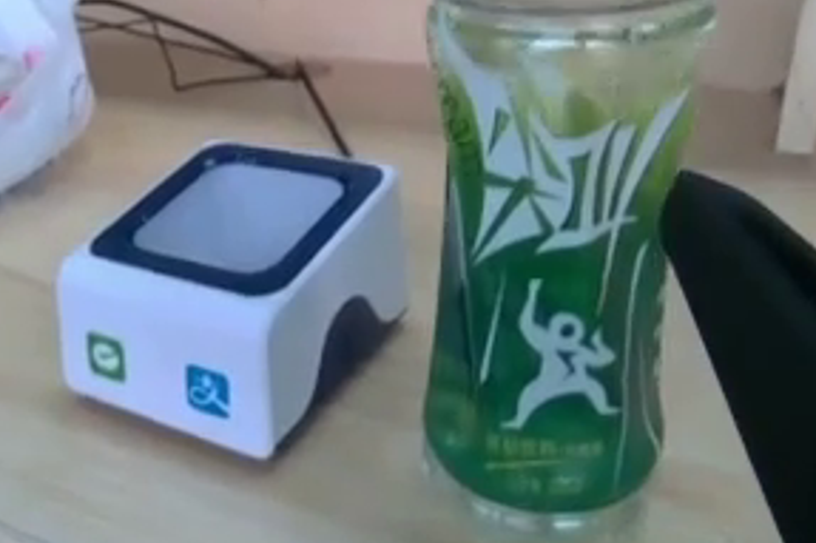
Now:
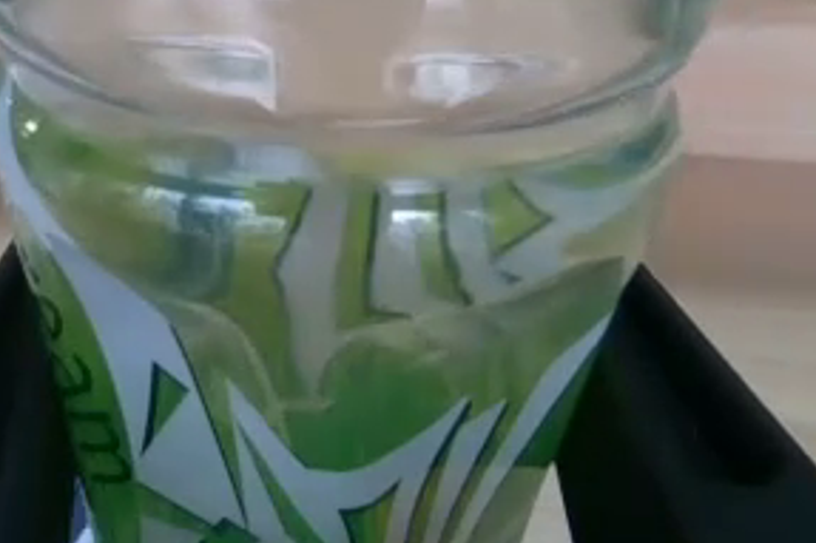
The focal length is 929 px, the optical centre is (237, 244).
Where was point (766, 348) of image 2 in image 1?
out of view
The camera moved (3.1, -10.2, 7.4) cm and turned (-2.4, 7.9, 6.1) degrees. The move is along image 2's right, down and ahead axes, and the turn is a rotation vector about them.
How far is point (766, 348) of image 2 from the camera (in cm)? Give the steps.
Match in image 1: out of view, so can't triangulate
Estimated depth ≈ 38.7 cm
